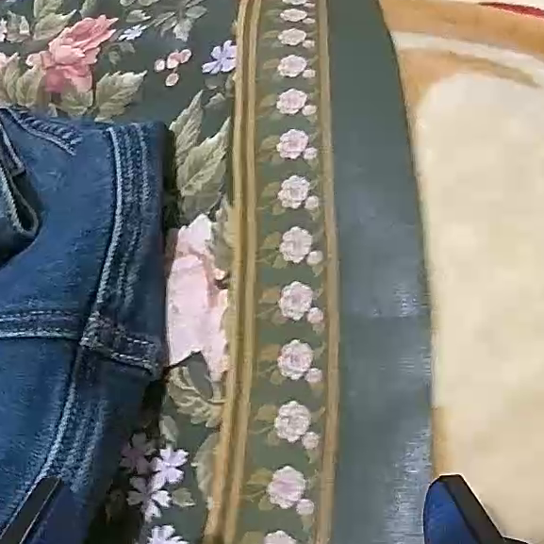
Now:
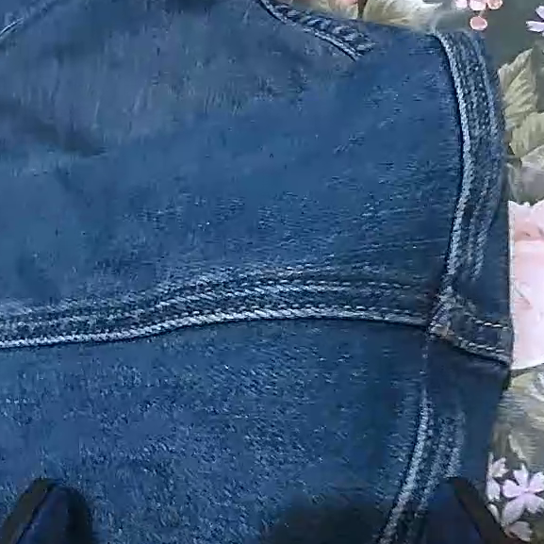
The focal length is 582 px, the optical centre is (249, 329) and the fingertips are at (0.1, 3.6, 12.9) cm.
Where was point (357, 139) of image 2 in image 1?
[45, 216]
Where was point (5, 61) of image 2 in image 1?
out of view
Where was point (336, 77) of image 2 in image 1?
[51, 170]
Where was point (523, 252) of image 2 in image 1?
[176, 269]
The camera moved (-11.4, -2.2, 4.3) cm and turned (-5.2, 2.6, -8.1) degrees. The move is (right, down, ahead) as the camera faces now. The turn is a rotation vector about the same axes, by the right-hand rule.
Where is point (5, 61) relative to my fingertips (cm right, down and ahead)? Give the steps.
In image 1: out of view, so can't triangulate
Depth ≈ 23.0 cm
Right of the camera ≈ -11.3 cm
Down from the camera ≈ -12.3 cm
Offset = (right, down, depth) - fingertips = (-11.3, -12.3, 23.0) - (0.1, 3.6, 12.9) = (-11.4, -15.9, 10.1) cm
Would the fingertips close on that exact spot? no
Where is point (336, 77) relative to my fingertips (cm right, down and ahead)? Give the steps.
In image 1: (51, 170)
Lens distortion: too large to triangulate
Depth ≈ 16.6 cm
Right of the camera ≈ 2.7 cm
Down from the camera ≈ -7.8 cm
Offset = (right, down, depth) - fingertips = (2.7, -7.8, 16.6) - (0.1, 3.6, 12.9) = (2.6, -11.4, 3.7) cm
Would the fingertips close on that exact spot? no
